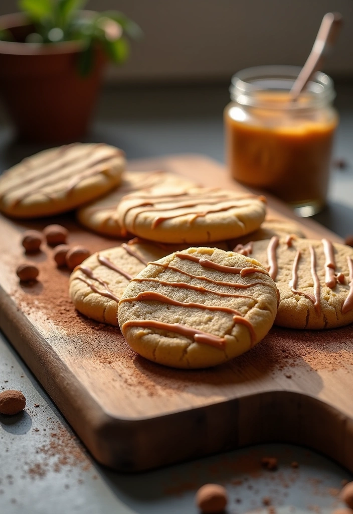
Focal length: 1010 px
How far from the cookie located at (198, 308) is the jar rim located at (280, 82) in cm? Reply in plain English.
Answer: The distance is about 26 centimetres.
Does the camera see the spoon handle located at (318, 51) from a shorter distance than the cookie located at (198, 308)? Yes or no?
Answer: No
How far from the camera would you say the glass jar located at (282, 134) is in cm? Reply in plain English.
Answer: Somewhere near 64 centimetres.
